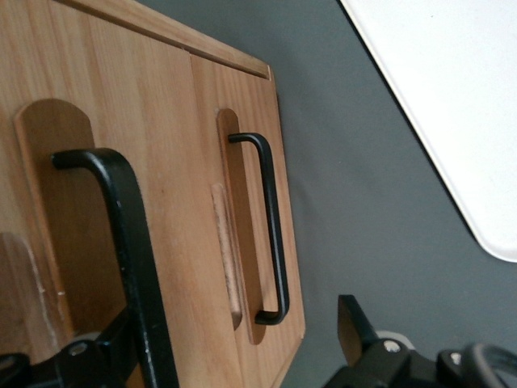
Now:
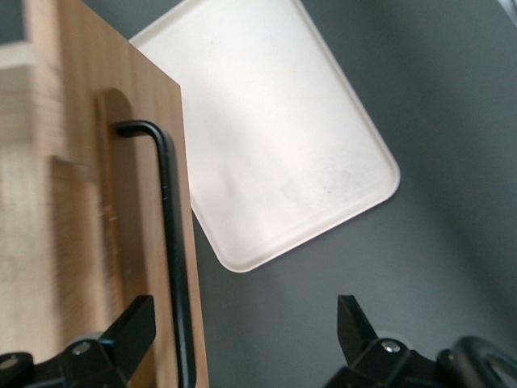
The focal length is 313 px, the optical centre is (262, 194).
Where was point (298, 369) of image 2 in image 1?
out of view
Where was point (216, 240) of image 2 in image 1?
[472, 211]
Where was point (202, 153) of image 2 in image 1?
[458, 83]
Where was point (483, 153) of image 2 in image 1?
out of view
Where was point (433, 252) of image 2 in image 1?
out of view
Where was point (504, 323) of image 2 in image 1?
out of view
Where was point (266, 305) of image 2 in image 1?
out of view
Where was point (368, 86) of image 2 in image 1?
out of view
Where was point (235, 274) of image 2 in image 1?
[501, 259]
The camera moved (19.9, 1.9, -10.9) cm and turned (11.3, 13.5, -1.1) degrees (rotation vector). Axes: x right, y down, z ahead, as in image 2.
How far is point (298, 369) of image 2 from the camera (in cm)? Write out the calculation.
Match in image 1: out of view, so can't triangulate
Estimated depth ≈ 42.8 cm
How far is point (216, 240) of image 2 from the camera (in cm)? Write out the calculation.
Match in image 1: (472, 211)
Lens distortion: small
Without the rotation = (472, 211) rotated by (-11.3, -13.5, 1.1) degrees = (381, 272)
Shift in x = 381 - 216 = 165 px
Pixels from centre = 381 - 262 = 119 px
Depth = (focal length · move right - pixels from centre · move ahead) / shift = (313 · 19.9 - 119 · (-10.9)) / 165 = (6228.7 - (-1297.1)) / 165 = 7525.8 / 165 = 45.6 cm
